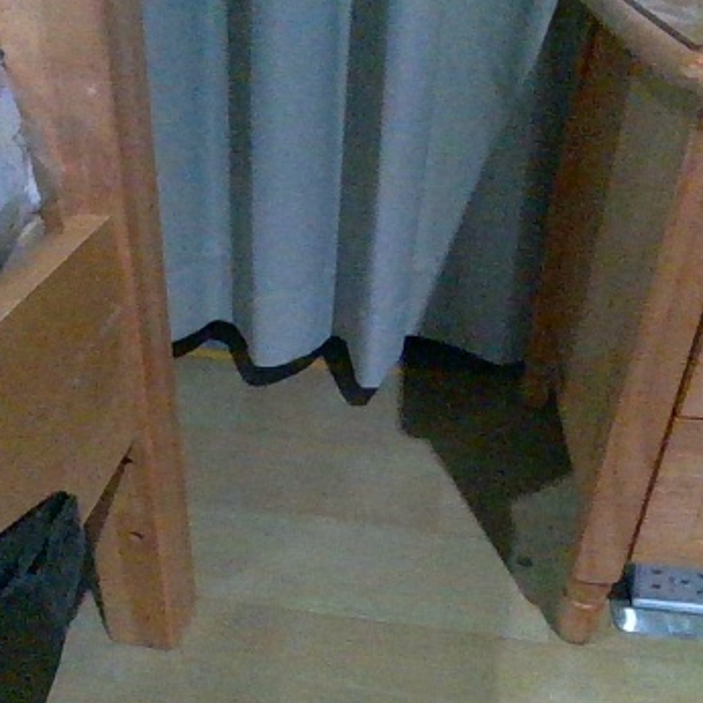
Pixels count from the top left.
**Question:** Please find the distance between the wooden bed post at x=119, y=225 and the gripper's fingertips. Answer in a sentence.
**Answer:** Measured at the fingertips, my distance to the wooden bed post at x=119, y=225 is 0.406 m.

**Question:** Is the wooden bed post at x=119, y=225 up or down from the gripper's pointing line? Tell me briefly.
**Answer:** It's down.

